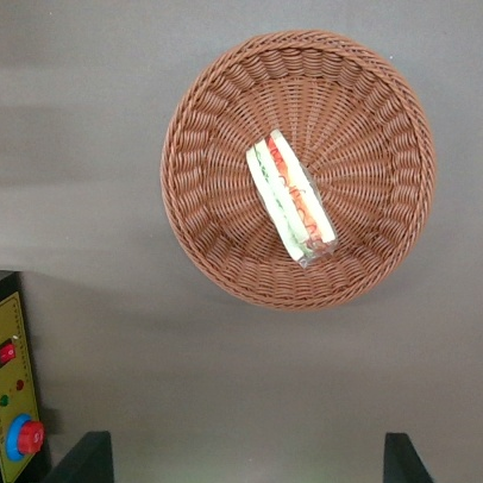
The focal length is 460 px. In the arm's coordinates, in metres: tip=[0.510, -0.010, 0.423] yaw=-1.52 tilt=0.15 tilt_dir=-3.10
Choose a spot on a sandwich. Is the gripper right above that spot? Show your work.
Sandwich: at (292, 198)
Going straight down, the gripper lands at: (274, 230)
Gap right in the image: about 0.020 m
Gap up in the image: about 0.047 m
Image right, in the arm's axes = (cos(yaw), sin(yaw)) = (cos(-1.52), sin(-1.52)) = (0.051, -0.999)
Image up, in the arm's axes = (-sin(yaw), cos(yaw)) = (0.999, 0.051)
Move = gap right * image right + gap up * image up = 0.020 * (0.051, -0.999) + 0.047 * (0.999, 0.051) = (0.048, -0.018) m
Goal = tip + move = (0.510, -0.010) + (0.048, -0.018) = (0.558, -0.028) m
Distance to move = sqrt(0.048^2 + (-0.018)^2) = 0.051 m
Lined up (within 0.02 m)? 0.051 >= 0.02, so no
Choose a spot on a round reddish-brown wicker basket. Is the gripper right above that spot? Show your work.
Round reddish-brown wicker basket: at (201, 214)
Going straight down, the gripper lands at: (274, 230)
Gap right in the image: about -0.083 m
Gap up in the image: about 0.021 m
Image right, in the arm's axes = (cos(yaw), sin(yaw)) = (cos(-1.52), sin(-1.52)) = (0.051, -0.999)
Image up, in the arm's axes = (-sin(yaw), cos(yaw)) = (0.999, 0.051)
Move = gap right * image right + gap up * image up = -0.083 * (0.051, -0.999) + 0.021 * (0.999, 0.051) = (0.017, 0.084) m
Goal = tip + move = (0.510, -0.010) + (0.017, 0.084) = (0.527, 0.074) m
Distance to move = sqrt(0.017^2 + 0.084^2) = 0.086 m
Lined up (within 0.02 m)? 0.086 >= 0.02, so no
